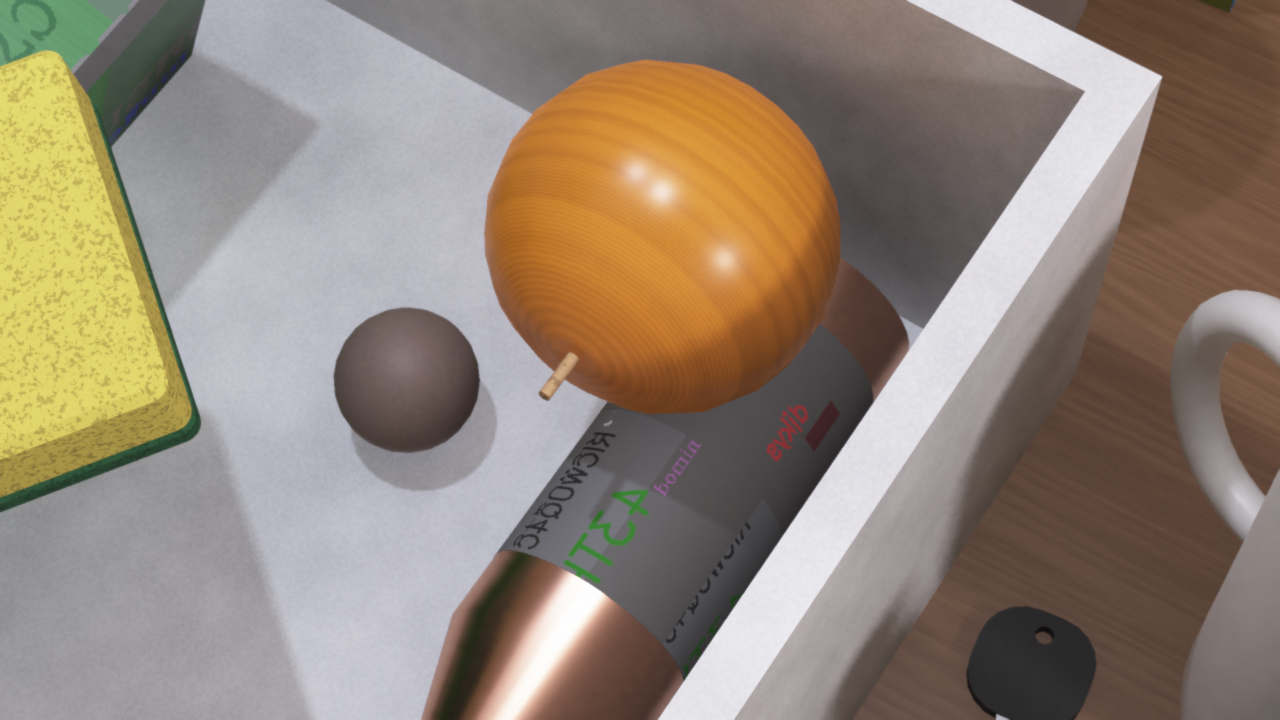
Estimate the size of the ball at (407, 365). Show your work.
True span ~ 3.1 cm
Edge pixels: (407, 307), (407, 452)
Span in pixels = 452 - 307 = 145 px
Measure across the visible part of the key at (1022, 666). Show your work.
True span ~ 2.5 cm
Edge pixels: (974, 647), (1087, 692)
Span in pixels = sqrt((1087 - 974)**2 + (692 - 647)**2) = 122 px
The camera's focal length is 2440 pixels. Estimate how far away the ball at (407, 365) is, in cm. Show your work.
Distance from the camera = focal length * true span / span in pixels = 2440 * 3.1 / 145 = 52.2 cm
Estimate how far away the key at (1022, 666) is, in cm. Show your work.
Distance from the camera = focal length * true span / span in pixels = 2440 * 2.5 / 122 = 50.0 cm
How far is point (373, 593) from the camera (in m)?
0.529
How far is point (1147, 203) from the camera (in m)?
0.571
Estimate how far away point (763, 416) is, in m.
0.496
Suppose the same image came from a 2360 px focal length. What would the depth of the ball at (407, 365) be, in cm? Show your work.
Distance from the camera = focal length * true span / span in pixels = 2360 * 3.1 / 145 = 50.5 cm
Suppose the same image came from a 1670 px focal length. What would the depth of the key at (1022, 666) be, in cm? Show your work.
Distance from the camera = focal length * true span / span in pixels = 1670 * 2.5 / 122 = 34.2 cm
